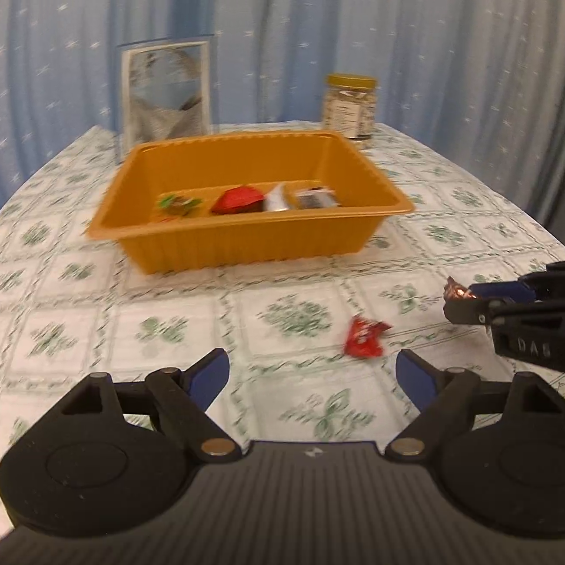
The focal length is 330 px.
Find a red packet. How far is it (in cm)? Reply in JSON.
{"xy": [363, 336], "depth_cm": 21.7}
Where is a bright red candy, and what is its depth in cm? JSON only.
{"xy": [243, 199], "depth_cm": 31.1}
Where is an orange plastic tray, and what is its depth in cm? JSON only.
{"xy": [199, 167], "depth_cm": 37.6}
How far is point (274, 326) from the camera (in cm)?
23.5
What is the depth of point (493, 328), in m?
0.15
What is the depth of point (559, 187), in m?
1.04
